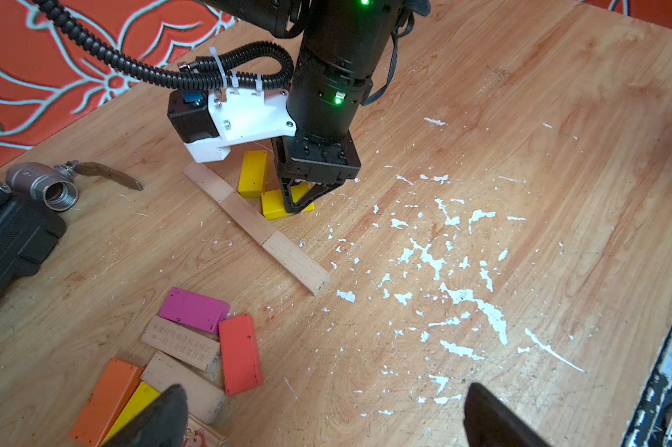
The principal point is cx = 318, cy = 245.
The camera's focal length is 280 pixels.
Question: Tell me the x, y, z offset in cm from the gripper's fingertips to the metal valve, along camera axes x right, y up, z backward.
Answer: (-32.1, 10.5, -22.5)

